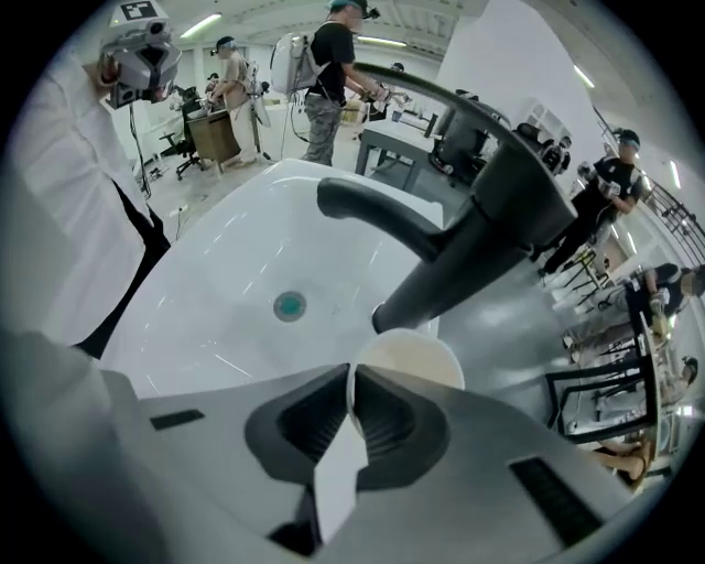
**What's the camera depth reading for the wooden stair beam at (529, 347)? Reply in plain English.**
I can't see the wooden stair beam here.

